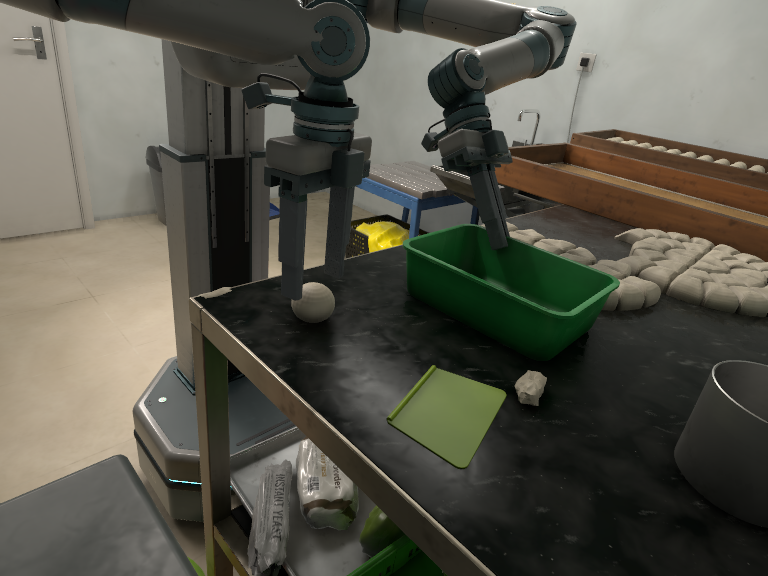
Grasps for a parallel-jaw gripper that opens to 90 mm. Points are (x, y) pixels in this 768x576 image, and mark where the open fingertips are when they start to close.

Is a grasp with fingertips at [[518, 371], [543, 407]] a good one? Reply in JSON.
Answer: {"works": false, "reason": "slips"}

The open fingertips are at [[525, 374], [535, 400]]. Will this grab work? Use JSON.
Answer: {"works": false, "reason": "finger_hits_object"}

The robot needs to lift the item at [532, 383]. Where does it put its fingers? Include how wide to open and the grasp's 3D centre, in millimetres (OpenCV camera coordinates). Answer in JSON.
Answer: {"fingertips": [[505, 383], [551, 401]], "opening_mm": 50, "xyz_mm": [152, 110, 518]}

